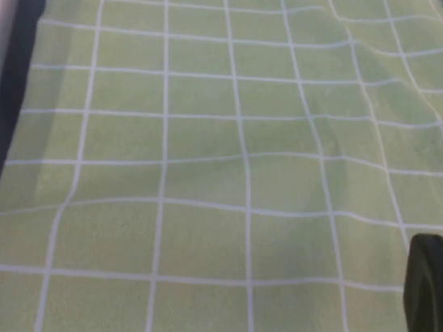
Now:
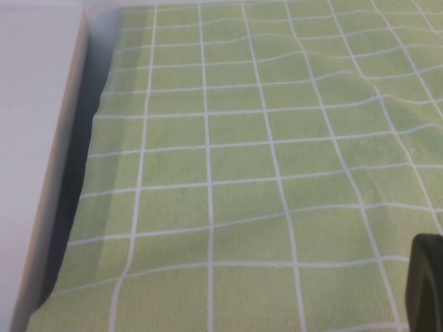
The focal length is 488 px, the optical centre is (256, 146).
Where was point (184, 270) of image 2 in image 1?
[132, 205]
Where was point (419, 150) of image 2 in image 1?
[382, 104]
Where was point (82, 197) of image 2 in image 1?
[22, 112]
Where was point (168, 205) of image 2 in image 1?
[118, 133]
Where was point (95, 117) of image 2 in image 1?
[40, 21]
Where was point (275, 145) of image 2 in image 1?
[238, 81]
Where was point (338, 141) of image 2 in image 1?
[303, 85]
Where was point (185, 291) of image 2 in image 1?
[131, 229]
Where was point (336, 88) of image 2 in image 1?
[308, 25]
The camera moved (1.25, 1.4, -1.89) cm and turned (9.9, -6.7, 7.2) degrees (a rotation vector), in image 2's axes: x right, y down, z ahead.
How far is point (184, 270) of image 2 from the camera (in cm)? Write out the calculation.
Match in image 1: (132, 205)
Lens distortion: small
Without the rotation = (132, 205) rotated by (-9.9, 6.7, -7.2) degrees = (201, 303)
Shift in y = 303 - 270 = 33 px
Pixels from centre = 303 - 146 = 157 px
Depth = (focal length * move down - pixels from centre * move ahead) / shift = (488 * 1.4 - 157 * (-1.89)) / 33 = (683.2 - (-296.73)) / 33 = 979.93 / 33 = 29.7 cm
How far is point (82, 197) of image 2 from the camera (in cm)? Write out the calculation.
Match in image 1: (22, 112)
Lens distortion: small
Without the rotation = (22, 112) rotated by (-9.9, 6.7, -7.2) degrees = (90, 221)
Shift in y = 221 - 197 = 24 px
Pixels from centre = 221 - 146 = 75 px
Depth = (focal length * move down - pixels from centre * move ahead) / shift = (488 * 1.4 - 75 * (-1.89)) / 24 = (683.2 - (-141.75)) / 24 = 824.95 / 24 = 34.4 cm
